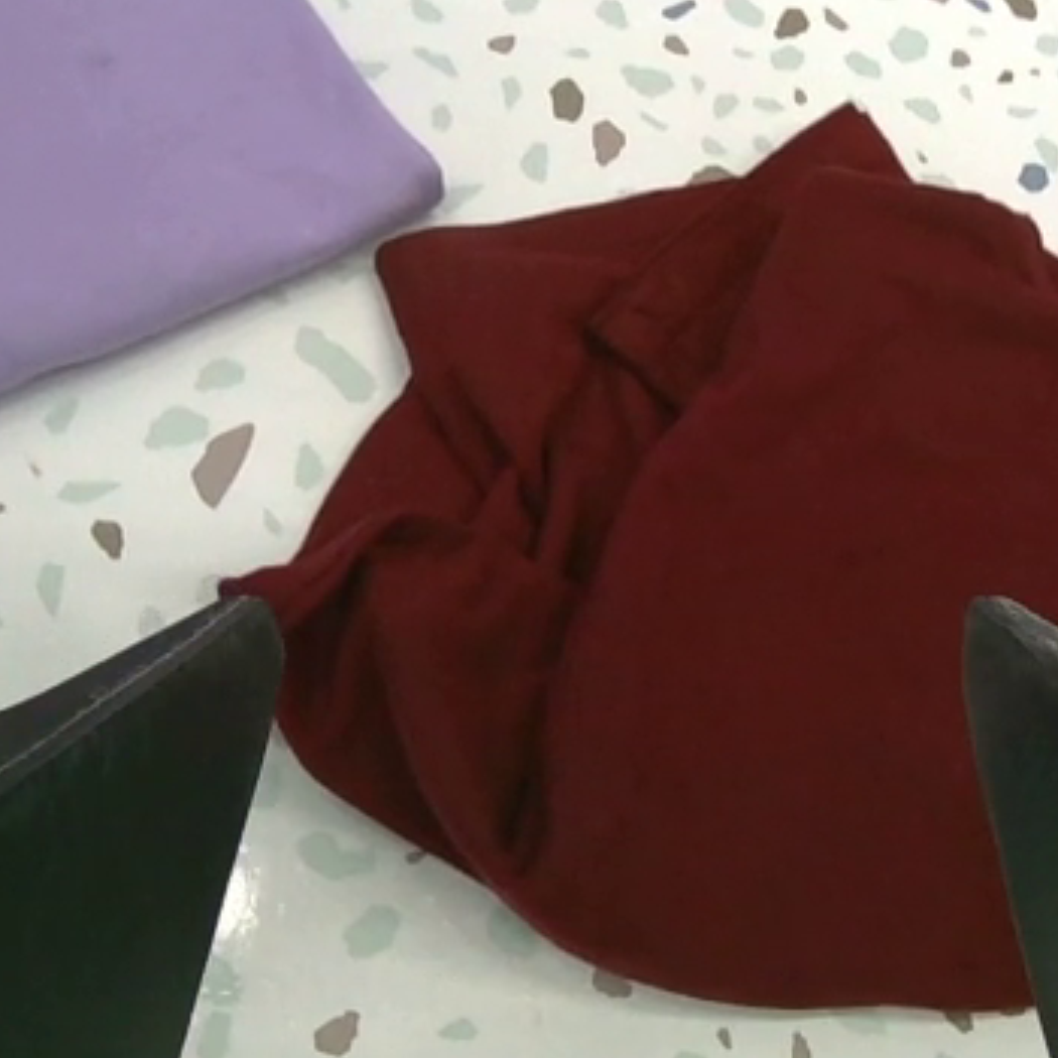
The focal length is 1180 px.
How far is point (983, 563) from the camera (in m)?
0.341
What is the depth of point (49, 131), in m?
0.349
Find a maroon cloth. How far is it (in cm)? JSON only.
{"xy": [624, 593], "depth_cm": 30.1}
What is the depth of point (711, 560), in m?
0.314
